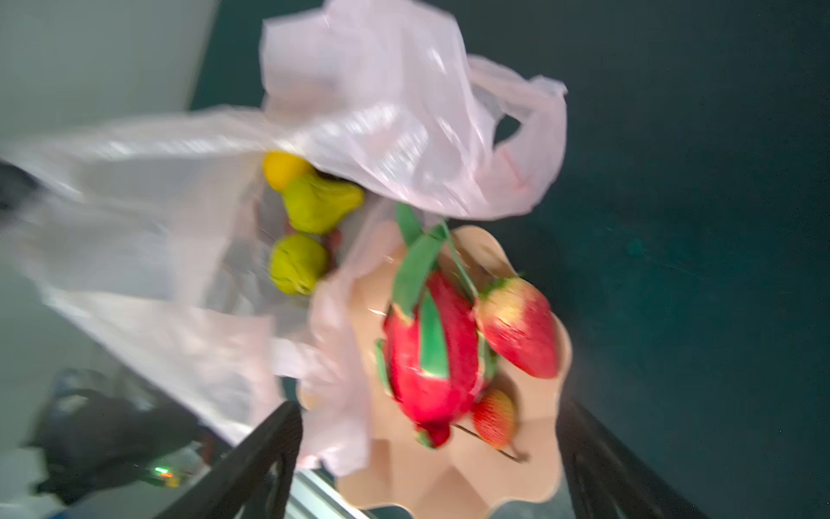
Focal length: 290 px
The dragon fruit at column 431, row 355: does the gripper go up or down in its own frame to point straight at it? down
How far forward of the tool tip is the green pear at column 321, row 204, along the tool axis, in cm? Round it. 26 cm
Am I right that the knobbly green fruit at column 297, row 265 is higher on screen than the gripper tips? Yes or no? yes
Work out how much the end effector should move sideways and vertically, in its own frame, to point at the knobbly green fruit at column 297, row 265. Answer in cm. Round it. 14 cm left, 7 cm down
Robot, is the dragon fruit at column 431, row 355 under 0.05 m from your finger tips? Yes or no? no
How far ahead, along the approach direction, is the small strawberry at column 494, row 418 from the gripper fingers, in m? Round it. 0.09 m
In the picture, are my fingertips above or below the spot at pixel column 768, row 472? above
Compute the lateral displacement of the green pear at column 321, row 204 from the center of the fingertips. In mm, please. 113 mm left
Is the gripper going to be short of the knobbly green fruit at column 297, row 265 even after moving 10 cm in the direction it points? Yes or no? yes
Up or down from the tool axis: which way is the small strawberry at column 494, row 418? down
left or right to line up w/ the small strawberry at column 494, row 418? right
